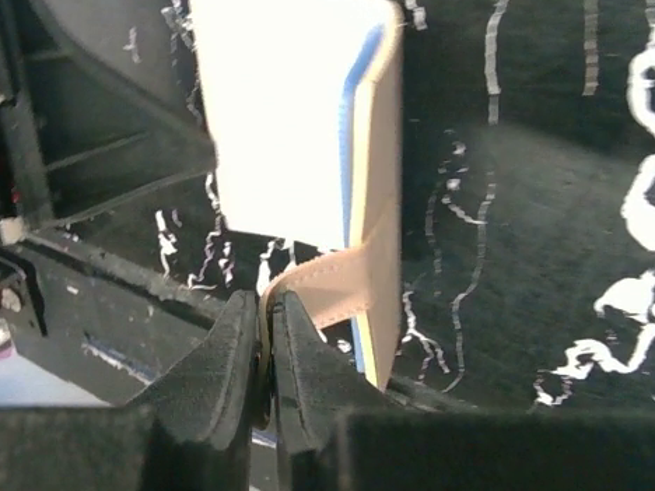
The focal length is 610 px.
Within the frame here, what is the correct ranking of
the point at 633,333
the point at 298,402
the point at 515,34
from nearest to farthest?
1. the point at 298,402
2. the point at 515,34
3. the point at 633,333

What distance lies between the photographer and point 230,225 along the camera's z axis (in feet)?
0.866

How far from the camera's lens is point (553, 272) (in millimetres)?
223

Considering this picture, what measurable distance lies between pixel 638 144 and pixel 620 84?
1.9 centimetres

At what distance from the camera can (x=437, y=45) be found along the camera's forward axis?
201mm

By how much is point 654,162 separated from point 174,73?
186 millimetres

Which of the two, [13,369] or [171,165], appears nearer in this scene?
[171,165]

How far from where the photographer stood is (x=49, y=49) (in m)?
0.195

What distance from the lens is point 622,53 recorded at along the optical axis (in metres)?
0.178

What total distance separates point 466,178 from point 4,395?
20.65 inches

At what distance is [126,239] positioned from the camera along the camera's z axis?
1.115 feet

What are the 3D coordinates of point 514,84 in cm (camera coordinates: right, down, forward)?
(5.8, -5.1, 19.6)

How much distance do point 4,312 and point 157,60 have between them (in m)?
0.308

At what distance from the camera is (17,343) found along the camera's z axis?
489 millimetres

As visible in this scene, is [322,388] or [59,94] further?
[59,94]

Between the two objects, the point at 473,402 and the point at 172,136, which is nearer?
the point at 172,136

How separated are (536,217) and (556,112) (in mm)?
38

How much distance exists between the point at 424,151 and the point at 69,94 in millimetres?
130

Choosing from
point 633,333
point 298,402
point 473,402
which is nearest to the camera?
point 298,402

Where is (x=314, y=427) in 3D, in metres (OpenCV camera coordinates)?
(-0.002, 0.021, 0.071)

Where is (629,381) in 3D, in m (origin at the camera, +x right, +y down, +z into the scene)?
(0.109, 0.049, 0.231)

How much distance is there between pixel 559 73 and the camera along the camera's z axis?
0.188 metres

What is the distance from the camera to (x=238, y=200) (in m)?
0.255
